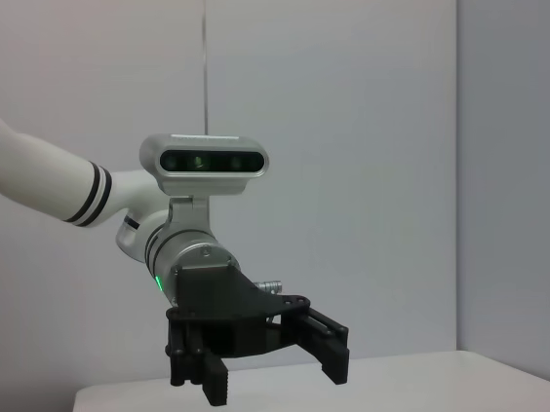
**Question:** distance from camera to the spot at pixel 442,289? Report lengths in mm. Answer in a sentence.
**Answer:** The spot at pixel 442,289 is at a depth of 940 mm.

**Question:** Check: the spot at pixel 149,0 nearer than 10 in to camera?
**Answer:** No.

